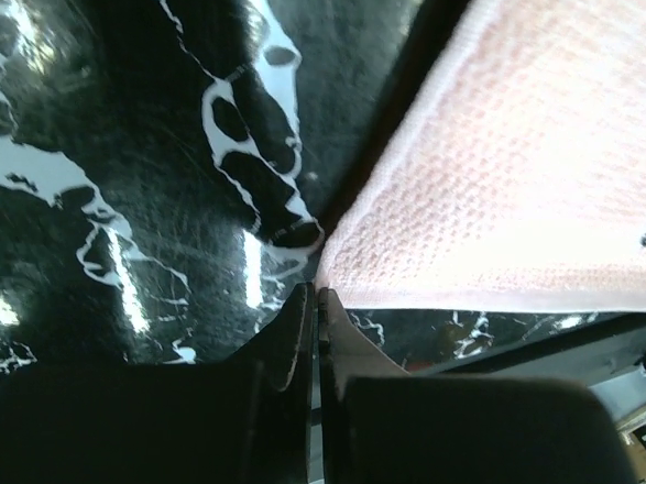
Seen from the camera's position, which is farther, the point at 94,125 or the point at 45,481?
the point at 94,125

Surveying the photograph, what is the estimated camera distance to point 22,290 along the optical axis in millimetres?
123

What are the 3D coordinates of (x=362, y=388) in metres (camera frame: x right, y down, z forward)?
(0.003, 0.012, 0.035)

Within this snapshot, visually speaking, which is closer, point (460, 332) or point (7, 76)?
point (7, 76)

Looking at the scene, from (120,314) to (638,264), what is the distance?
0.865 feet

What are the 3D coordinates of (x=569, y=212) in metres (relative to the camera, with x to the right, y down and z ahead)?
(0.103, -0.012, 0.178)

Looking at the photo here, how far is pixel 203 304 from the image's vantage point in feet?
0.50

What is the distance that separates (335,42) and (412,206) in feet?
0.21

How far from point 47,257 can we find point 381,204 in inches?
3.93

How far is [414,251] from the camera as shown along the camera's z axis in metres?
0.16

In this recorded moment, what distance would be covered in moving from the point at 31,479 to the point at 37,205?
9.5 centimetres

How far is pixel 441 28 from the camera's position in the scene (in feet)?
0.35

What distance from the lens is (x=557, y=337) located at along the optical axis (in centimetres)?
31.9

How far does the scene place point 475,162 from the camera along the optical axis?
141 millimetres

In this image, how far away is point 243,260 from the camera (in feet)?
0.47

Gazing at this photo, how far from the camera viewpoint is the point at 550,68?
0.407ft

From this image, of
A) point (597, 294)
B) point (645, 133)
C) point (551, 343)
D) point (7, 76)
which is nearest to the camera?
point (7, 76)

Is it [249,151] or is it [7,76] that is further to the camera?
[249,151]

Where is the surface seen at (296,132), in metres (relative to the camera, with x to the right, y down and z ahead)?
(-0.007, -0.029, 0.115)

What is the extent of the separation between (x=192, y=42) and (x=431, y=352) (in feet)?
0.72

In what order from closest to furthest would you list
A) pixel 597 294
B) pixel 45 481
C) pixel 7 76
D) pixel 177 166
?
1. pixel 45 481
2. pixel 7 76
3. pixel 177 166
4. pixel 597 294

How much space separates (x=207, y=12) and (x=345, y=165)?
0.06 metres

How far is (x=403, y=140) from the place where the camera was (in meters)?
0.13
